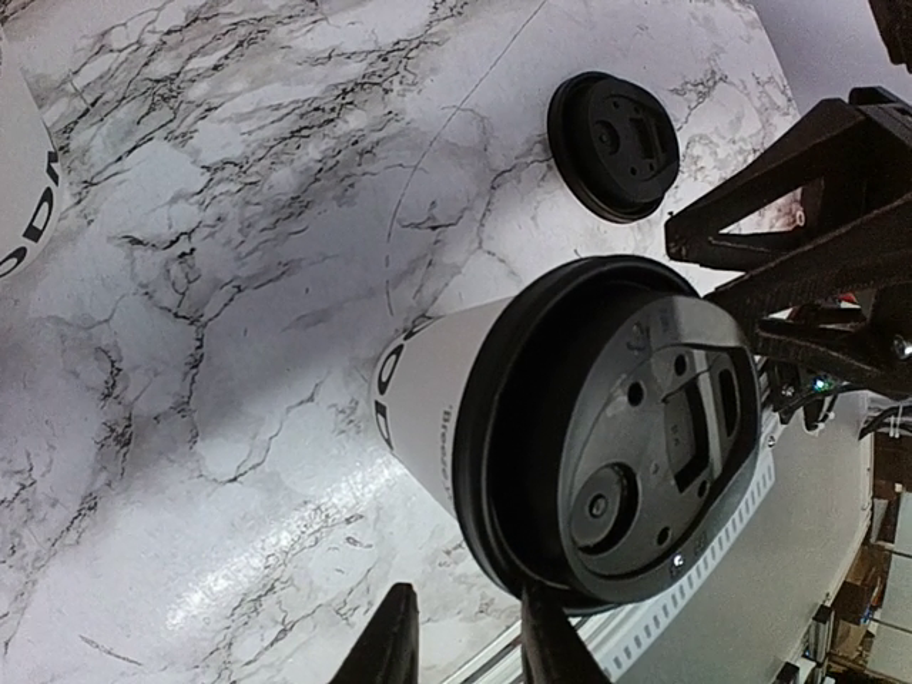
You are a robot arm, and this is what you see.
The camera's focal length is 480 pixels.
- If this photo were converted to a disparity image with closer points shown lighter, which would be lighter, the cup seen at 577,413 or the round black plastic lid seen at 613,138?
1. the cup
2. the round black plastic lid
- 1. the cup
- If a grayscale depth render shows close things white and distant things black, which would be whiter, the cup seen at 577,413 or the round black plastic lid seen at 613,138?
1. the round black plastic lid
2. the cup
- 2. the cup
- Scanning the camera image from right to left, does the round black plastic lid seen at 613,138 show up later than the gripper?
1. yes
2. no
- 2. no
